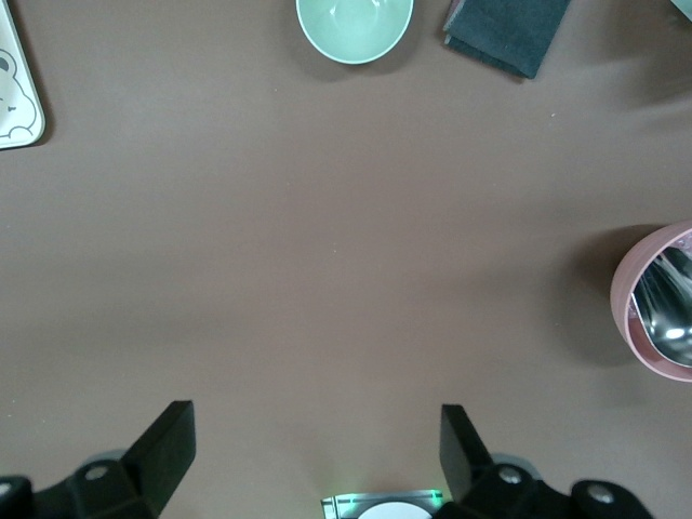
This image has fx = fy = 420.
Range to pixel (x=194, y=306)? 58.3cm
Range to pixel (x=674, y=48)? 46.9cm
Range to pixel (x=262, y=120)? 50.9cm
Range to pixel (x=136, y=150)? 52.6cm
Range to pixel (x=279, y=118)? 50.8cm
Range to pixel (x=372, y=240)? 54.6cm
